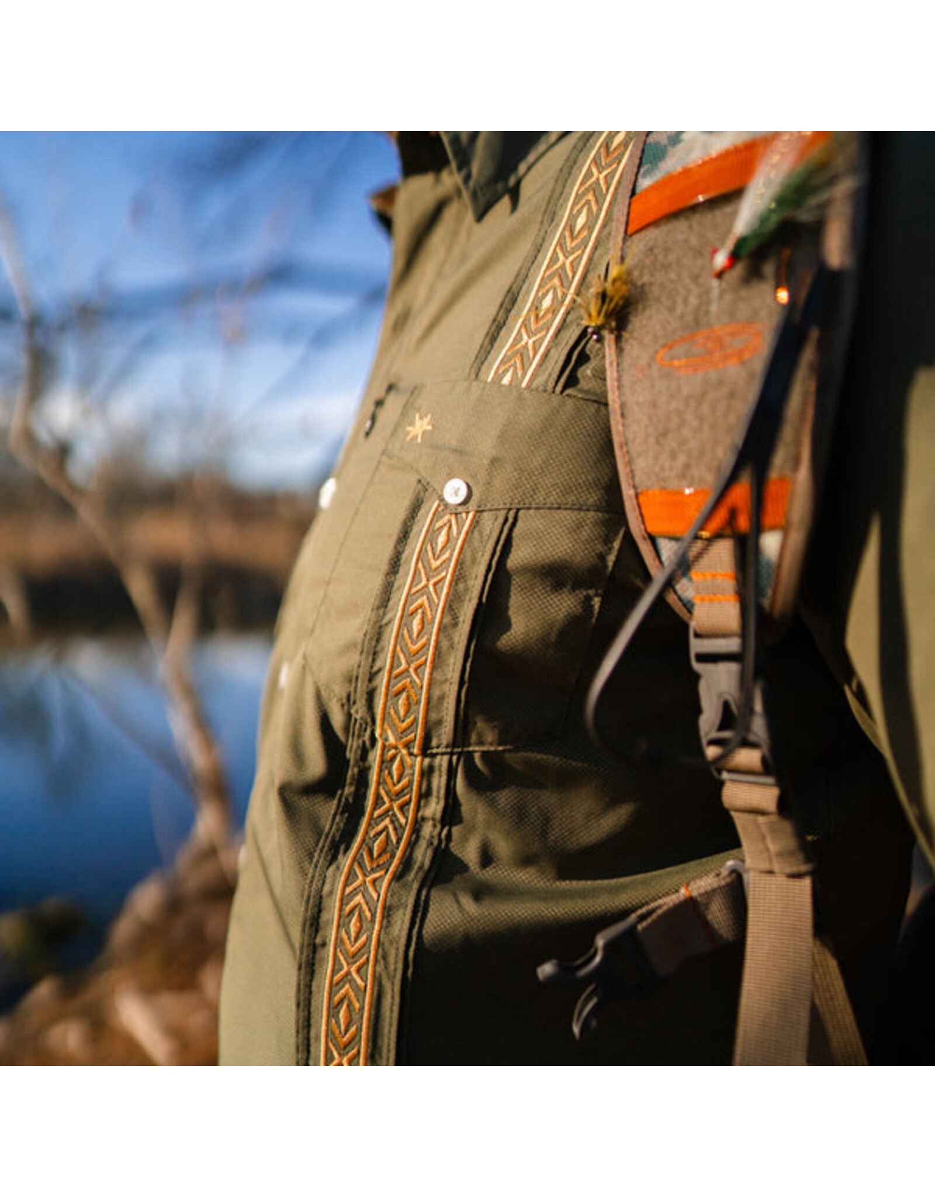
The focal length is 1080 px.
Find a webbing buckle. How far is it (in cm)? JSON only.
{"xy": [728, 705], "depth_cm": 37.6}
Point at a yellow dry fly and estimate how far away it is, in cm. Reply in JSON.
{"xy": [606, 301], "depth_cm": 40.2}
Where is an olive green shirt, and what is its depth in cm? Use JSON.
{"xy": [494, 679], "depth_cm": 42.4}
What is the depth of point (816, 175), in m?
0.35
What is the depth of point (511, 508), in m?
0.42
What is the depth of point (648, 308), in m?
0.39
